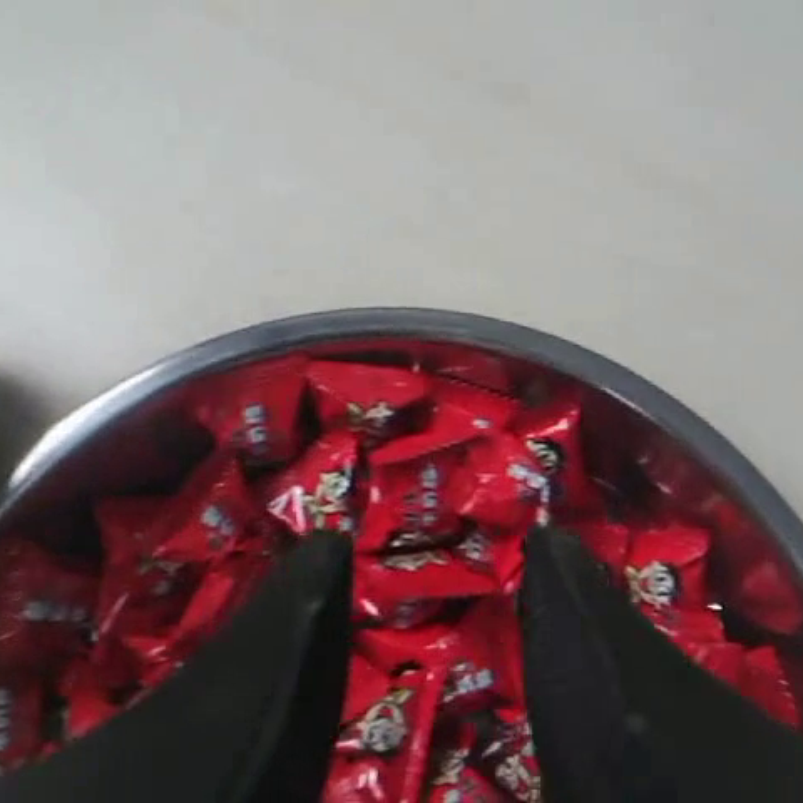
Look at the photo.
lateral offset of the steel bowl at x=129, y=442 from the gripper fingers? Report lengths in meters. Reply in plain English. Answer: Taken left-right from the claw, the steel bowl at x=129, y=442 is located 0.073 meters to the left.
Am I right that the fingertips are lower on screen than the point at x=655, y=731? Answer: No.
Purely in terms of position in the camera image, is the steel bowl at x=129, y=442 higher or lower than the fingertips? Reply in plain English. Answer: In the camera image, the steel bowl at x=129, y=442 appears higher than the fingertips.
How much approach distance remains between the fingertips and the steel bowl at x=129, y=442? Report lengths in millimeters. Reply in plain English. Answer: In the pointing direction, the distance still to close between the jaws and the steel bowl at x=129, y=442 is 78 millimeters.
